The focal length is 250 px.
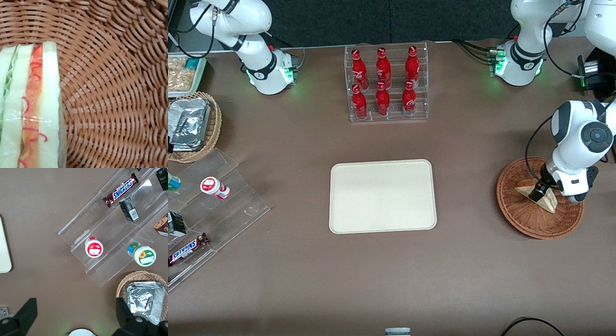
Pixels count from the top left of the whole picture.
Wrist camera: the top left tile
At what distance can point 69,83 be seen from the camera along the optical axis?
22.7cm

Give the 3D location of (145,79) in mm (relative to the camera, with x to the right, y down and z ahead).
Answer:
(54, -3, 236)

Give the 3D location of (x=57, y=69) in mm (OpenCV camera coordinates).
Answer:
(-19, -10, 171)

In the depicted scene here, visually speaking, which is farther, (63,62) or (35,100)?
(63,62)

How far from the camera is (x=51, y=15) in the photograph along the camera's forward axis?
22.3cm

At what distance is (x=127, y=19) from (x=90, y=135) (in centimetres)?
10.4

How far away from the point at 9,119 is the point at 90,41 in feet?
0.39

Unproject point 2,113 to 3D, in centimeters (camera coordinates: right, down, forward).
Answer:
(-4.7, 1.7, 13.9)

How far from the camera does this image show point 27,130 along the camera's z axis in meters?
0.14

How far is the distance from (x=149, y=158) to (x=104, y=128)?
0.165 ft

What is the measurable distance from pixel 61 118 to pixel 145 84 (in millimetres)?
106

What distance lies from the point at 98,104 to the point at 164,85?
57 millimetres

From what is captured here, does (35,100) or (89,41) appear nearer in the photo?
(35,100)

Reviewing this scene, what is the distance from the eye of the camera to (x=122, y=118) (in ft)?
0.76

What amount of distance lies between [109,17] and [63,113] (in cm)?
9.2

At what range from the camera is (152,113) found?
0.24m

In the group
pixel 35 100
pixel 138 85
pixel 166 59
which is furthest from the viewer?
pixel 138 85

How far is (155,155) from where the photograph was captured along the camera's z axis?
23.0 centimetres

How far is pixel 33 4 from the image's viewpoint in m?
0.22

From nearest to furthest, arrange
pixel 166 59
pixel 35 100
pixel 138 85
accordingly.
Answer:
pixel 35 100, pixel 166 59, pixel 138 85

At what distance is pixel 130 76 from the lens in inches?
9.19

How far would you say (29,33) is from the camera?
221 millimetres

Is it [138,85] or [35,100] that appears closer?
[35,100]
